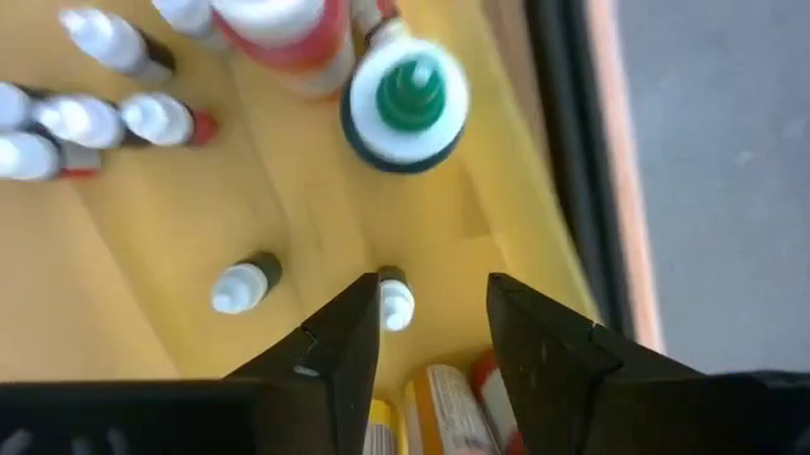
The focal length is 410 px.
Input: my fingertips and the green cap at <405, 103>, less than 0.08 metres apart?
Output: yes
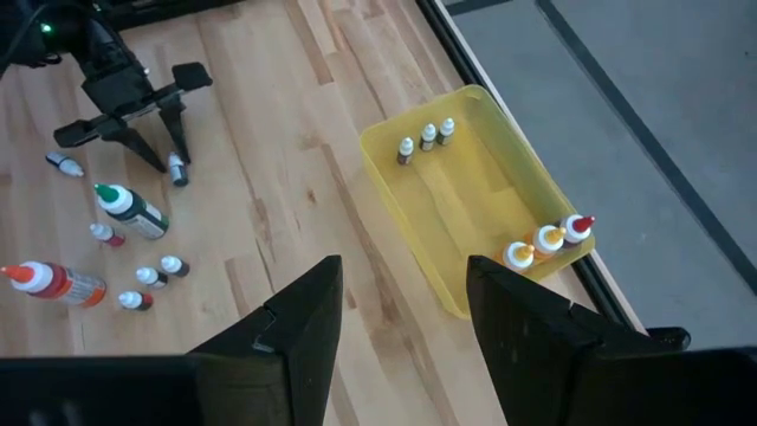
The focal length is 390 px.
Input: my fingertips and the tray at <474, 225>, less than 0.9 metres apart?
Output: yes
